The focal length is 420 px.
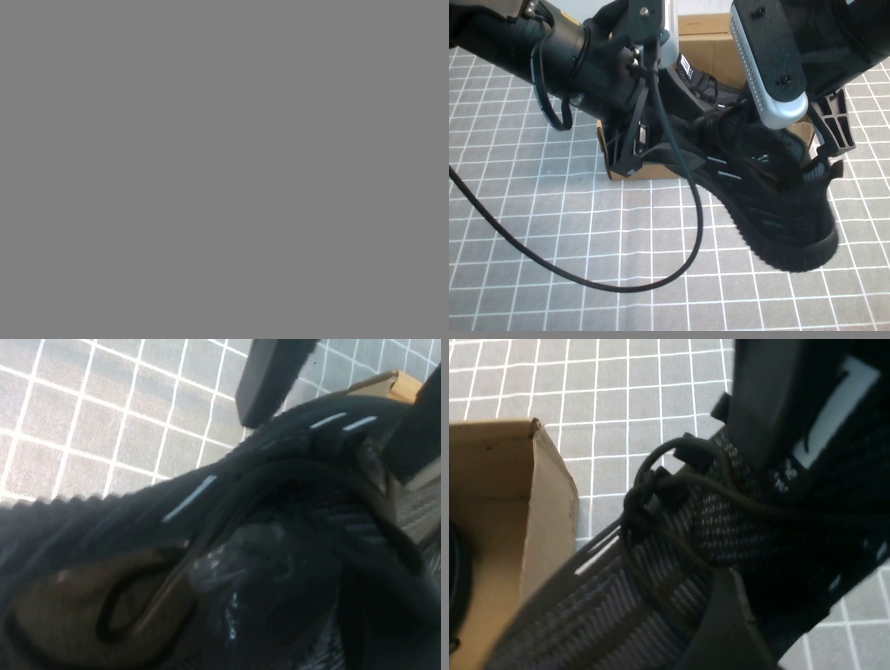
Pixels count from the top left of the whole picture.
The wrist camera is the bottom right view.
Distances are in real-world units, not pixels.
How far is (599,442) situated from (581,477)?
4.7cm

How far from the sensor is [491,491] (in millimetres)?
428

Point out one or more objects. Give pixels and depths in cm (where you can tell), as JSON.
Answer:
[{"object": "shoe", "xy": [655, 566]}, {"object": "box wall", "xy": [490, 498], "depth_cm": 43.9}]

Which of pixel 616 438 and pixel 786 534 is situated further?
pixel 616 438

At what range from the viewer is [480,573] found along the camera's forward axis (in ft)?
1.35

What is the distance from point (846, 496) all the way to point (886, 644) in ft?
0.97

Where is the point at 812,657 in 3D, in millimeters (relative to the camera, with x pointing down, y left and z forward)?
(122, -125, 360)

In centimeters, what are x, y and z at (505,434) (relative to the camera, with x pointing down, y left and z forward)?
(-6.3, 12.9, 33.6)

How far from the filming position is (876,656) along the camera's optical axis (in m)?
0.36

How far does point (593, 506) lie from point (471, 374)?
0.25 meters

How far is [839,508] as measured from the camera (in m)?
0.12

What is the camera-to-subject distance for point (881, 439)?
11.9 centimetres

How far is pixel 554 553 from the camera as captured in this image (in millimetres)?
344

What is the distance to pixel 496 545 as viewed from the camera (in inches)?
16.59

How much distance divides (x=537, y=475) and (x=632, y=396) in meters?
0.21

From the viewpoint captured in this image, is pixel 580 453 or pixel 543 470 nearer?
pixel 543 470

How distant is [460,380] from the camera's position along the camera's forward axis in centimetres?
51.7

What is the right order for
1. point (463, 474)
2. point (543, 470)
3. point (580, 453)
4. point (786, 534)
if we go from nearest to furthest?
1. point (786, 534)
2. point (543, 470)
3. point (463, 474)
4. point (580, 453)
